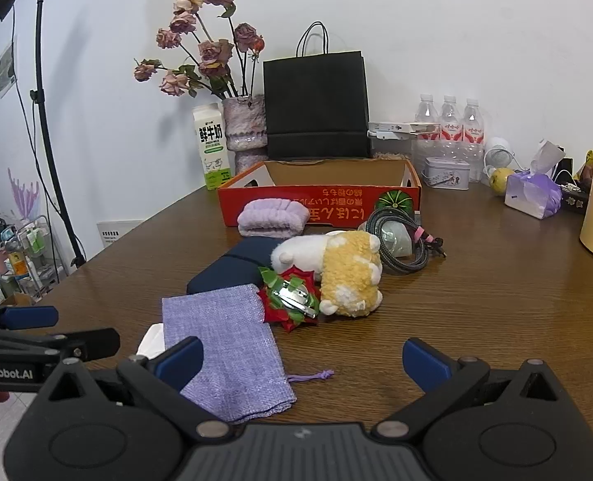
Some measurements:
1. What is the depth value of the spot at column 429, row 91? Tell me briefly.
Roughly 26.9 in.
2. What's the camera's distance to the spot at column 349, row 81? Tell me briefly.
Depth: 25.1 in.
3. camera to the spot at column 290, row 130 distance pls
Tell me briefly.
Approximately 29.0 in.
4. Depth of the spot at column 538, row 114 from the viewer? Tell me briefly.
Somewhere near 23.3 in.
